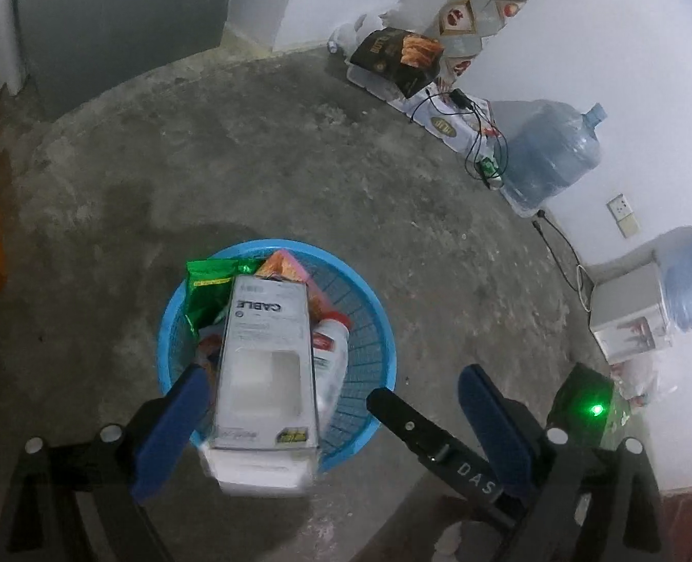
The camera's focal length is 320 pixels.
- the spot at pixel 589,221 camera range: 103.1cm
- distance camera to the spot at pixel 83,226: 44.3cm
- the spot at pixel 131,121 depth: 54.7cm
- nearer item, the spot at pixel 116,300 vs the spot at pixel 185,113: the spot at pixel 116,300
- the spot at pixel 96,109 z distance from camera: 51.4cm
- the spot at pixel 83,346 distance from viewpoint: 38.8cm
